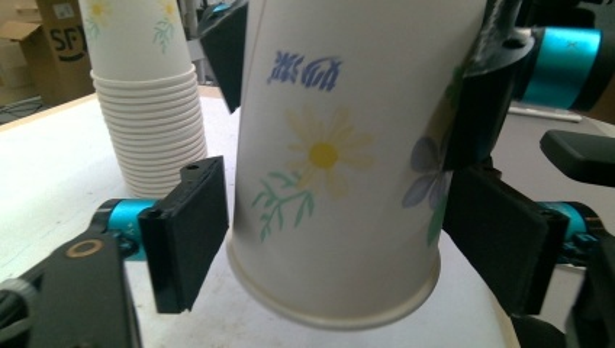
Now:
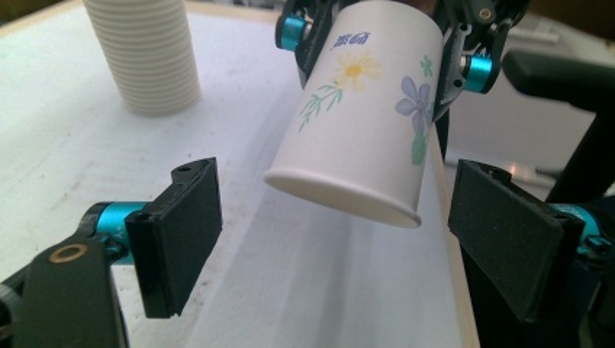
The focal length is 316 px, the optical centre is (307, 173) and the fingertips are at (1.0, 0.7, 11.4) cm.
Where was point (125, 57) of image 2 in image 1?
[131, 141]
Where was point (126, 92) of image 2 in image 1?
[129, 176]
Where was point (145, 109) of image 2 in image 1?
[146, 194]
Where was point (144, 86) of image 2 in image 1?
[147, 170]
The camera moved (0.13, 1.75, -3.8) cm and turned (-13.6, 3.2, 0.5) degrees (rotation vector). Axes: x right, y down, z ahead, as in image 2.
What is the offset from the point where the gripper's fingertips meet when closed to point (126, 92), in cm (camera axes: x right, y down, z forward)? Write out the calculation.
In image 1: (129, 176)
Lens distortion: small
With the camera's turn undone = (129, 176) rotated by (13.6, -3.2, -0.5) degrees = (99, 100)
Disparity in x = 99 − 126 = -27 px
Pixels from centre = 99 − 307 = -208 px
Depth = (focal length × move right − pixels from centre × move ahead) / disparity = (316 × 0.13 − (-208) × (-3.8)) / (-27) = (41.08 − 790.4) / (-27) = -749.32 / (-27) = 27.8 cm
Right of the camera ≈ -16.1 cm
Down from the camera ≈ -7.2 cm
From the fingertips = (right, down, depth) − fingertips = (-16.1, -7.2, 27.8) − (1.0, 0.7, 11.4) = (-17.1, -7.9, 16.4) cm
Would closing now pinch that exact spot? no
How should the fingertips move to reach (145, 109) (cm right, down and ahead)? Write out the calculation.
In image 1: (146, 194)
Lens distortion: small
With the camera's turn undone = (146, 194) rotated by (13.6, -3.2, -0.5) degrees = (121, 119)
Disparity in x = 121 − 145 = -24 px
Pixels from centre = 121 − 307 = -186 px
Depth = (focal length × move right − pixels from centre × move ahead) / disparity = (316 × 0.13 − (-186) × (-3.8)) / (-24) = (41.08 − 706.8) / (-24) = -665.72 / (-24) = 27.7 cm
Right of the camera ≈ -14.3 cm
Down from the camera ≈ -5.7 cm
From the fingertips = (right, down, depth) − fingertips = (-14.3, -5.7, 27.7) − (1.0, 0.7, 11.4) = (-15.3, -6.4, 16.3) cm
Would closing now pinch that exact spot? no
